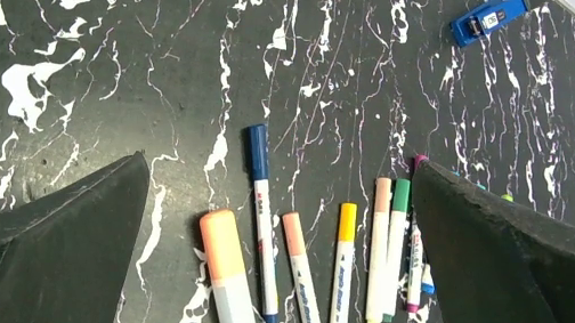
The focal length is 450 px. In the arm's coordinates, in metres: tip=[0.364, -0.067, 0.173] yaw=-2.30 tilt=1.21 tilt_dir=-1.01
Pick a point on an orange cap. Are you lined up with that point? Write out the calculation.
Orange cap: at (220, 244)
Where the gripper would land, going straight down: (127, 190)
Offset right in the picture ≈ 0.057 m
Offset up in the picture ≈ -0.032 m
Picture right, in the arm's axes = (cos(yaw), sin(yaw)) = (cos(-2.30), sin(-2.30)) = (-0.666, -0.746)
Picture up, in the arm's axes = (-sin(yaw), cos(yaw)) = (0.746, -0.666)
Move = offset right · picture right + offset up · picture up = 0.057 · (-0.666, -0.746) + (-0.032) · (0.746, -0.666) = (-0.062, -0.021) m
Target = tip + move = (0.364, -0.067) + (-0.062, -0.021) = (0.302, -0.088) m
Distance to move = √((-0.062)² + (-0.021)²) = 0.065 m
Lined up (within 0.02 m)? 0.065 ≥ 0.02, so no
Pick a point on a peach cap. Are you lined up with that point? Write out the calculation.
Peach cap: at (292, 229)
Where the gripper would land, going straight down: (127, 190)
Offset right in the picture ≈ 0.121 m
Offset up in the picture ≈ -0.023 m
Picture right, in the arm's axes = (cos(yaw), sin(yaw)) = (cos(-2.30), sin(-2.30)) = (-0.666, -0.746)
Picture up, in the arm's axes = (-sin(yaw), cos(yaw)) = (0.746, -0.666)
Move = offset right · picture right + offset up · picture up = 0.121 · (-0.666, -0.746) + (-0.023) · (0.746, -0.666) = (-0.098, -0.075) m
Target = tip + move = (0.364, -0.067) + (-0.098, -0.075) = (0.266, -0.142) m
Distance to move = √((-0.098)² + (-0.075)²) = 0.123 m
Lined up (within 0.02 m)? 0.123 ≥ 0.02, so no
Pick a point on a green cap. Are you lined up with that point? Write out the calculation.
Green cap: at (399, 195)
Where the gripper would land, going straight down: (127, 190)
Offset right in the picture ≈ 0.240 m
Offset up in the picture ≈ 0.006 m
Picture right, in the arm's axes = (cos(yaw), sin(yaw)) = (cos(-2.30), sin(-2.30)) = (-0.666, -0.746)
Picture up, in the arm's axes = (-sin(yaw), cos(yaw)) = (0.746, -0.666)
Move = offset right · picture right + offset up · picture up = 0.240 · (-0.666, -0.746) + 0.006 · (0.746, -0.666) = (-0.155, -0.183) m
Target = tip + move = (0.364, -0.067) + (-0.155, -0.183) = (0.209, -0.250) m
Distance to move = √((-0.155)² + (-0.183)²) = 0.240 m
Lined up (within 0.02 m)? 0.240 ≥ 0.02, so no
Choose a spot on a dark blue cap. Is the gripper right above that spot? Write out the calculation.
Dark blue cap: at (257, 152)
Where the gripper would land, going straight down: (127, 190)
Offset right in the picture ≈ 0.085 m
Offset up in the picture ≈ 0.031 m
Picture right, in the arm's axes = (cos(yaw), sin(yaw)) = (cos(-2.30), sin(-2.30)) = (-0.666, -0.746)
Picture up, in the arm's axes = (-sin(yaw), cos(yaw)) = (0.746, -0.666)
Move = offset right · picture right + offset up · picture up = 0.085 · (-0.666, -0.746) + 0.031 · (0.746, -0.666) = (-0.033, -0.084) m
Target = tip + move = (0.364, -0.067) + (-0.033, -0.084) = (0.331, -0.151) m
Distance to move = √((-0.033)² + (-0.084)²) = 0.090 m
Lined up (within 0.02 m)? 0.090 ≥ 0.02, so no
